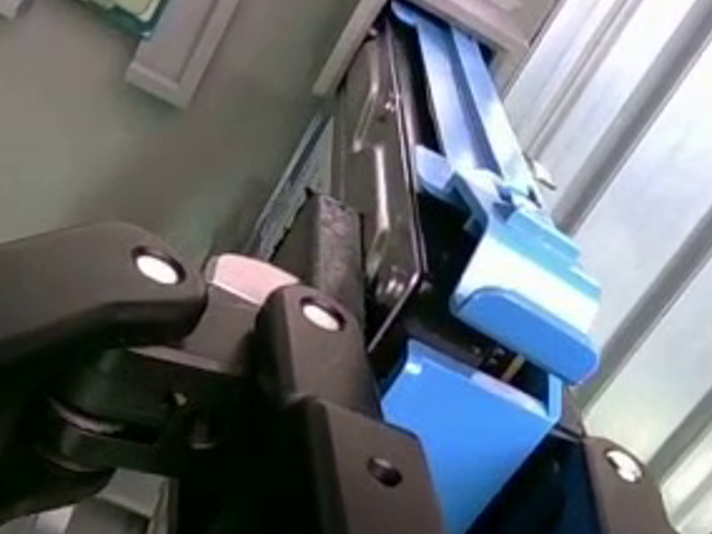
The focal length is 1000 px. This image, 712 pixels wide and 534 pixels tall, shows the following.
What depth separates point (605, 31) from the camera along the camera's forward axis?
27.3 cm

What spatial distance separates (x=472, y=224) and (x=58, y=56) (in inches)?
6.67

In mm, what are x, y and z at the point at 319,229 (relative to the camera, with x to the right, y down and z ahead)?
(-5, -5, 147)

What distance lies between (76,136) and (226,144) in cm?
4.2

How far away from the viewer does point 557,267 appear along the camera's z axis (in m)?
0.126

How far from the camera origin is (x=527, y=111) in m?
0.282

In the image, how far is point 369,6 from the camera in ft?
0.733

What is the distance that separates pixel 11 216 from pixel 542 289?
0.680 feet

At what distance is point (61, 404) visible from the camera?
102mm

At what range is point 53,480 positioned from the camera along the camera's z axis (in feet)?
0.341

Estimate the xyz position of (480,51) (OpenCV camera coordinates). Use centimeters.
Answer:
(2.7, -4.7, 22.6)

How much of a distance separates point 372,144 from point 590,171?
131 mm

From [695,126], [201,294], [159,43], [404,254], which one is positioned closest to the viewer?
[201,294]

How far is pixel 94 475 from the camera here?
0.350 ft

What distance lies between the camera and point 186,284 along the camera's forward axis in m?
0.109

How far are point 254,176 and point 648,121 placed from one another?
11.1 cm

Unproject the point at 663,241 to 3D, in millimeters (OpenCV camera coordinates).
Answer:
(91, -7, 299)

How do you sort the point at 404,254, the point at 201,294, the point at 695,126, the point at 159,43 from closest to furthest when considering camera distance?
1. the point at 201,294
2. the point at 404,254
3. the point at 159,43
4. the point at 695,126

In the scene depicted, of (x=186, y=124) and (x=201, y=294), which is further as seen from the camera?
(x=186, y=124)

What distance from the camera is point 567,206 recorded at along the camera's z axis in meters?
0.295

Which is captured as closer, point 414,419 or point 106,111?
point 414,419

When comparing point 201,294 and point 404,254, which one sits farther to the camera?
point 404,254

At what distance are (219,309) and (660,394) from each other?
23.8cm
